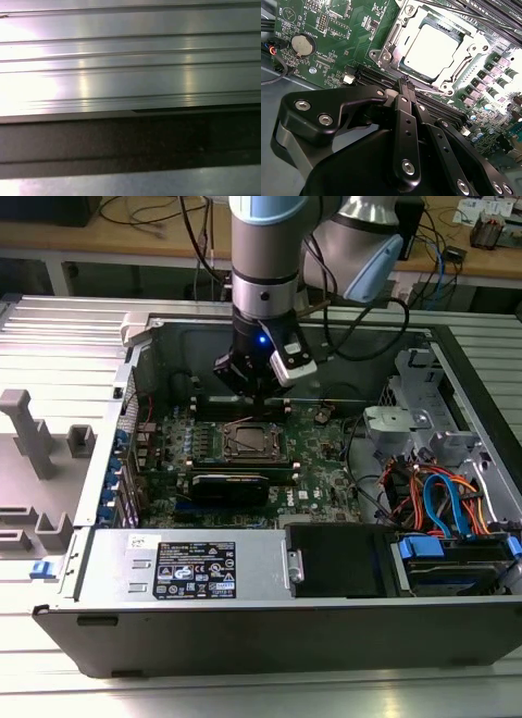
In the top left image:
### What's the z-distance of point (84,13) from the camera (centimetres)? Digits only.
21.4

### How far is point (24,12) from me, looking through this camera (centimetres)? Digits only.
21.4

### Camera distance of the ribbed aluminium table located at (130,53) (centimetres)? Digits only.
22.9

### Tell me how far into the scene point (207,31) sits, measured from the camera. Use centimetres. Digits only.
21.4

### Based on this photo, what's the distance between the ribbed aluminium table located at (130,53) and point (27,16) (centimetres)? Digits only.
14.5

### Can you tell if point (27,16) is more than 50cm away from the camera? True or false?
False

